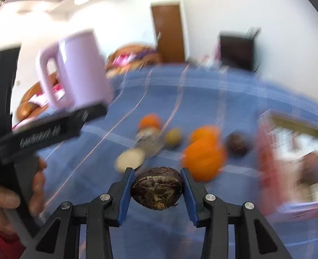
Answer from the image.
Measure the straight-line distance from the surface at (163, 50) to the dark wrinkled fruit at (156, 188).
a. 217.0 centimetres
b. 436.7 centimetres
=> b
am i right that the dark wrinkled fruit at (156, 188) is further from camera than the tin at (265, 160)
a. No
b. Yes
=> a
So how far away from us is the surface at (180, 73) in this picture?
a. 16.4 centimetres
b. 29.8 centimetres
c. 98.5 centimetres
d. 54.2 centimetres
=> b
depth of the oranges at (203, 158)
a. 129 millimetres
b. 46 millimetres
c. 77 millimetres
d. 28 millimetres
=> a
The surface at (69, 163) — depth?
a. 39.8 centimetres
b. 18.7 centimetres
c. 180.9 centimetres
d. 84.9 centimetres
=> b
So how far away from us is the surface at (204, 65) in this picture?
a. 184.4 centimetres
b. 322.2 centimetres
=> a
